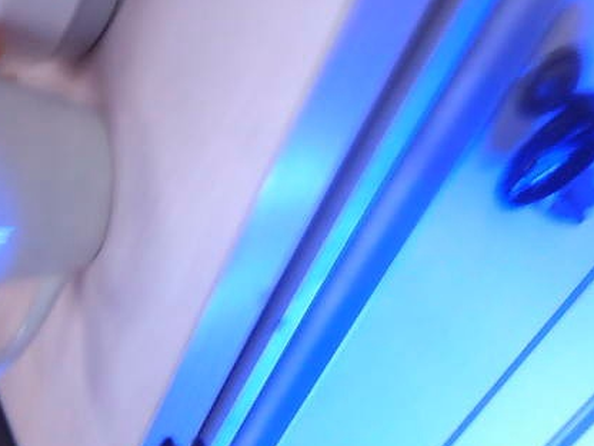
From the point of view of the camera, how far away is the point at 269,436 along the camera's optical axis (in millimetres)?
271

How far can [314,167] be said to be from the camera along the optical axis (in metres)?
0.188

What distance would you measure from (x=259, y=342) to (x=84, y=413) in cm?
11.8

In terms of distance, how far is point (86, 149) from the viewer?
27.1cm

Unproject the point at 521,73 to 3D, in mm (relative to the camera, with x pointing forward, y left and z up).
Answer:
(193, -65, 43)

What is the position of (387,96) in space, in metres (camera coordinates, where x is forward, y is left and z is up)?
(0.179, -0.025, 0.035)

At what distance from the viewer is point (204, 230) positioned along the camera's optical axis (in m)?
0.214

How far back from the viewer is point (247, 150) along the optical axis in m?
0.194

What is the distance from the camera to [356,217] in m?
0.206

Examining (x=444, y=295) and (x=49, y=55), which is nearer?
(x=444, y=295)

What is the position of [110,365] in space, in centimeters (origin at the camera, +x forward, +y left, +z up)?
(27.7, 8.0, -6.1)

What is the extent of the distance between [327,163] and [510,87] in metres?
0.058

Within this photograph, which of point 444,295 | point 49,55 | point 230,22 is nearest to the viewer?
point 230,22

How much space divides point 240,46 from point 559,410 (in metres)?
0.190

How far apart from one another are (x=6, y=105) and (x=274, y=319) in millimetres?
138

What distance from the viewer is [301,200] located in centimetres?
19.5

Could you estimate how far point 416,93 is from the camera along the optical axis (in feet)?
0.599

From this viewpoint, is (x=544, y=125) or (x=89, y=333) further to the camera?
(x=89, y=333)

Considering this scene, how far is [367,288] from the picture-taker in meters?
0.229

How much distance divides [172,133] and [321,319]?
87 mm

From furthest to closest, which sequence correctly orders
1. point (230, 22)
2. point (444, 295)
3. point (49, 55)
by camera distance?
point (49, 55) > point (444, 295) > point (230, 22)

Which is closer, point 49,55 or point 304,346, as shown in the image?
point 304,346

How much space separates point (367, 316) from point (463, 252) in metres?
0.041
